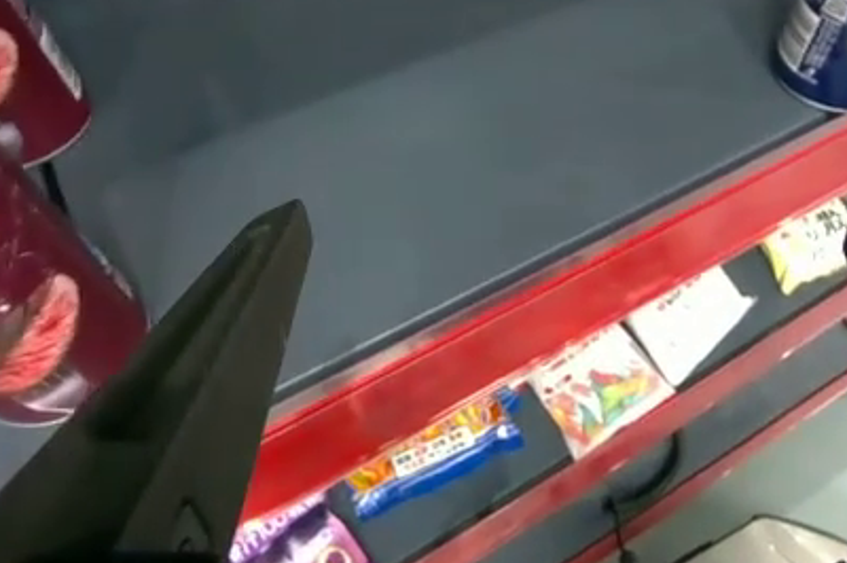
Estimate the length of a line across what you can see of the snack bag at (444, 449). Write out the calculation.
True size ≈ 15.6 cm
Edges: (355, 494), (508, 417)
Apparent size = √((508 − 355)² + (494 − 417)²) = 171 px
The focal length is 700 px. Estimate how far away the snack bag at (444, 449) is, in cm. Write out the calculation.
Distance = focal length × true size / apparent size = 700 × 15.6 / 171 = 63.9 cm
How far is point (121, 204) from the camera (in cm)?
31.9
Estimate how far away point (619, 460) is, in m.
0.712
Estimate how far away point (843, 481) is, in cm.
121.6
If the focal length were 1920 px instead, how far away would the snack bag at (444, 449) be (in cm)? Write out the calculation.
Distance = focal length × true size / apparent size = 1920 × 15.6 / 171 = 175.2 cm
